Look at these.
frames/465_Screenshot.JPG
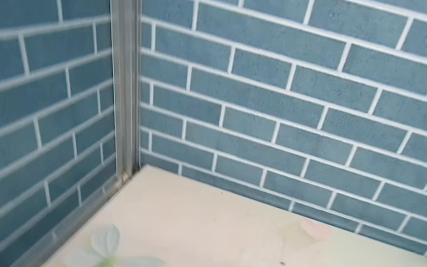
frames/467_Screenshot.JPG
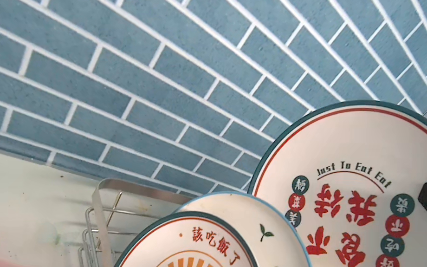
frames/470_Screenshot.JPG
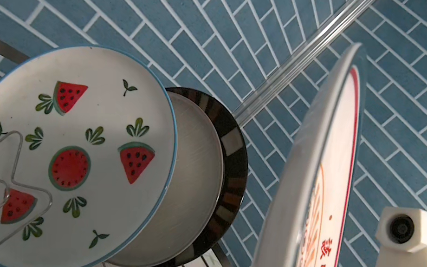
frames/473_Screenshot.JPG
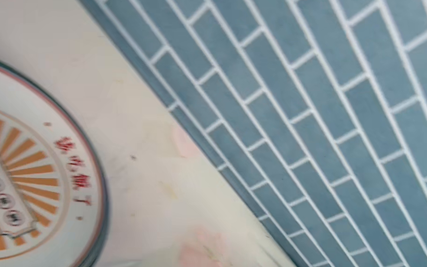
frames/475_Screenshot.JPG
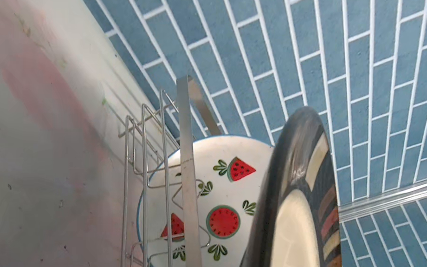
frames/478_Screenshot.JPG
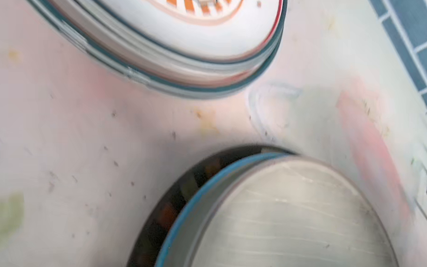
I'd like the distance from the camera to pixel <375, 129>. 36.1 cm
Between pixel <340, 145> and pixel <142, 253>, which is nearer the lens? Pixel <142, 253>
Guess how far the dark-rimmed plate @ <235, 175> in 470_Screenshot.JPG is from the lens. 36.5 cm
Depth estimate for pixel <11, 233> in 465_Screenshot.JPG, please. 37.8 cm
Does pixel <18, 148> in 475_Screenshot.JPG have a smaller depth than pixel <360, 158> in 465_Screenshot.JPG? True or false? True
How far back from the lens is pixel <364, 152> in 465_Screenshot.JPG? 48.4 cm
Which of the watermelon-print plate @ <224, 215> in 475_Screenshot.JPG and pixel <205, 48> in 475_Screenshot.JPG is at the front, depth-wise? The watermelon-print plate @ <224, 215> in 475_Screenshot.JPG
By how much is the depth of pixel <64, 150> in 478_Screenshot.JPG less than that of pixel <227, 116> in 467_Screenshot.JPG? 36.9 cm
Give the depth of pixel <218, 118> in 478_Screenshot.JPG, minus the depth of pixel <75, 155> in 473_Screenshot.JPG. -5.3 cm
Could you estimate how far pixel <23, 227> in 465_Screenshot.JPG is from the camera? 39.6 cm
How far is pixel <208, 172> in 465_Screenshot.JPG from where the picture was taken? 58.5 cm
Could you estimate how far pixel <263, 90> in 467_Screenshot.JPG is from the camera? 52.9 cm
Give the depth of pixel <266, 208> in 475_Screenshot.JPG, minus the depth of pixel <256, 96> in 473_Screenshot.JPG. -39.8 cm
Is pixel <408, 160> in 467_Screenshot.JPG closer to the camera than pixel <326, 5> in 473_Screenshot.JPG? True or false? True
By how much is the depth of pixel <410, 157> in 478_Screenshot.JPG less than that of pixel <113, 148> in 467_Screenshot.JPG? 11.0 cm
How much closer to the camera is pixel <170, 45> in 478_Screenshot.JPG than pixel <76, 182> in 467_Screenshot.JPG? 27.8 cm
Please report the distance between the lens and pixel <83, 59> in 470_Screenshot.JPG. 33.7 cm
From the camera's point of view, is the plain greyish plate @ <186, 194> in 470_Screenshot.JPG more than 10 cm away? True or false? True
